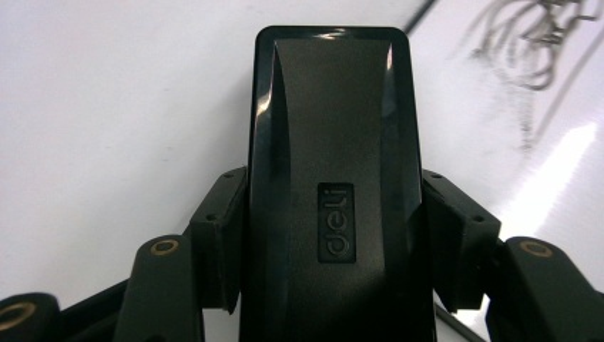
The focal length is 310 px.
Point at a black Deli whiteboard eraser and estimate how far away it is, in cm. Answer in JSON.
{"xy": [335, 177], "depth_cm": 8.0}
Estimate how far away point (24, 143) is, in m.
0.146
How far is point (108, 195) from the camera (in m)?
0.135
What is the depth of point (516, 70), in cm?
12.7
